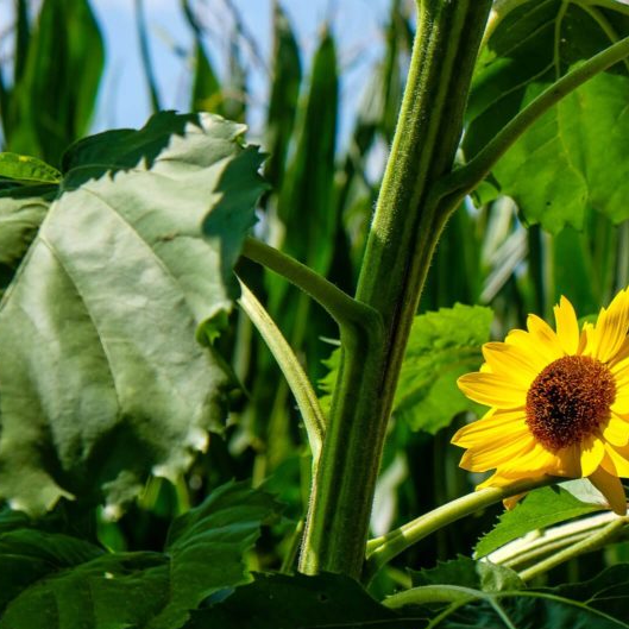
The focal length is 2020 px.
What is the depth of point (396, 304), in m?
0.69
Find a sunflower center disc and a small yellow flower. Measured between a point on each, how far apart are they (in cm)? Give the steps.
Sunflower center disc: pixel (570, 401), depth ≈ 77.7 cm
Small yellow flower: pixel (567, 398), depth ≈ 77.8 cm
Difference across the image ≈ 0.1 cm
Depth difference = 77.8 − 77.7 = 0.1 cm
Total distance = √(difference across the image² + depth difference²) = √(0.1² + 0.1²) = 0.1 cm
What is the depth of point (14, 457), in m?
0.57
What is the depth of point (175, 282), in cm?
58.1
